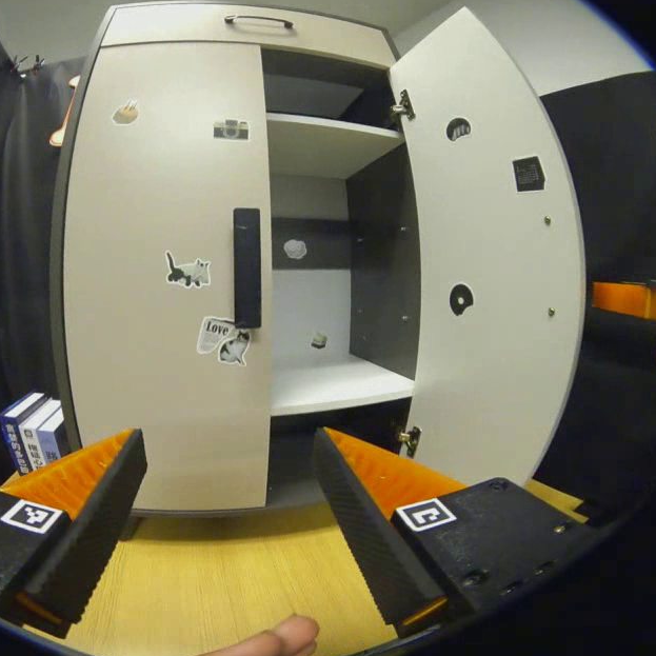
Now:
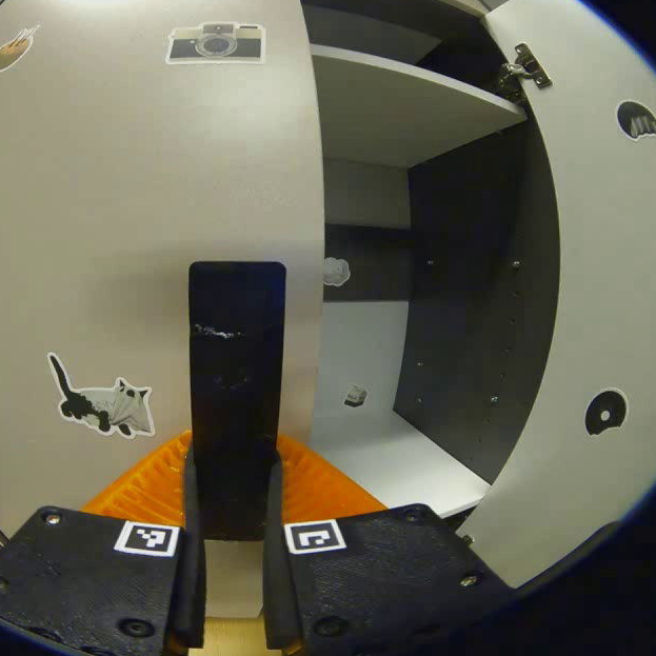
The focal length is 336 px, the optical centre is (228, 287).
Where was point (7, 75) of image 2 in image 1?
[127, 128]
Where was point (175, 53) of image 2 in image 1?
[214, 134]
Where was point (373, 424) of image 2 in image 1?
[333, 359]
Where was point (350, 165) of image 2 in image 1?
[304, 181]
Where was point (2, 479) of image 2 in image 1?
[113, 338]
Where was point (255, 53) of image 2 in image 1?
[246, 136]
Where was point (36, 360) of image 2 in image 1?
[158, 258]
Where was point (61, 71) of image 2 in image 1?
[164, 135]
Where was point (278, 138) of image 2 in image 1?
[258, 173]
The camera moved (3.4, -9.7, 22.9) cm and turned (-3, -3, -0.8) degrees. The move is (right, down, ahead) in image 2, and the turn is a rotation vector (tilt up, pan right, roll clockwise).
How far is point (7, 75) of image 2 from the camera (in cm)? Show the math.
In image 1: (127, 128)
Lens distortion: too large to triangulate
Estimated depth ≈ 12.6 cm
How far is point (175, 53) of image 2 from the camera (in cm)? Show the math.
In image 1: (214, 134)
Lens distortion: too large to triangulate
Estimated depth ≈ 13.0 cm
